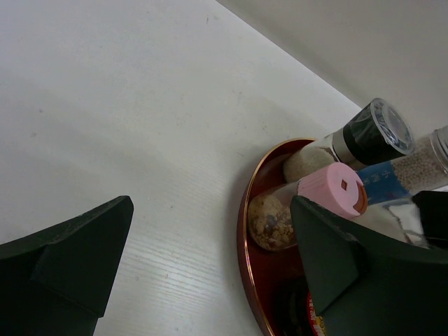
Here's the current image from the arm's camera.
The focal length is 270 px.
[INFO] sideways move to the pink-capped jar: Right by 0.095 meters
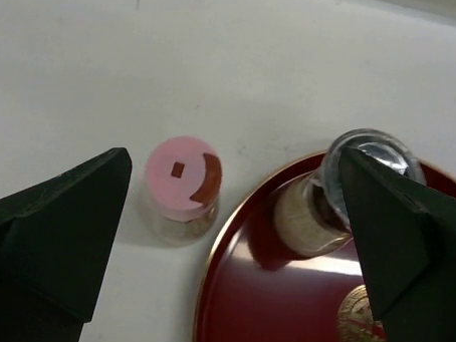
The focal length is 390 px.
[INFO] sideways move to the round red plate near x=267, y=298: Right by 0.022 meters
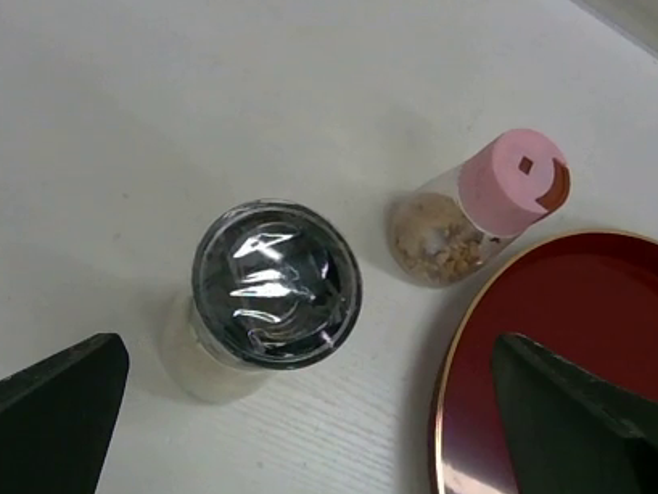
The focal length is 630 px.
[INFO] sideways move to the round red plate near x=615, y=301: Right by 0.209 meters
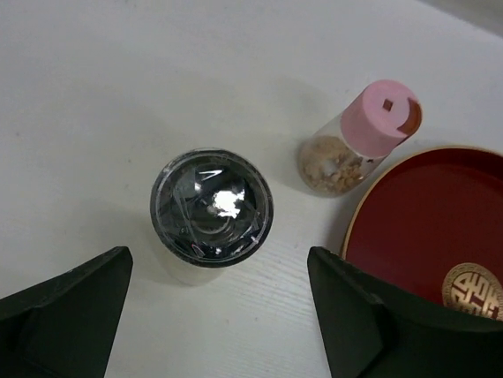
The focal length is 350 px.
[INFO] sideways move to the round red plate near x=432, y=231: Right by 0.207 meters
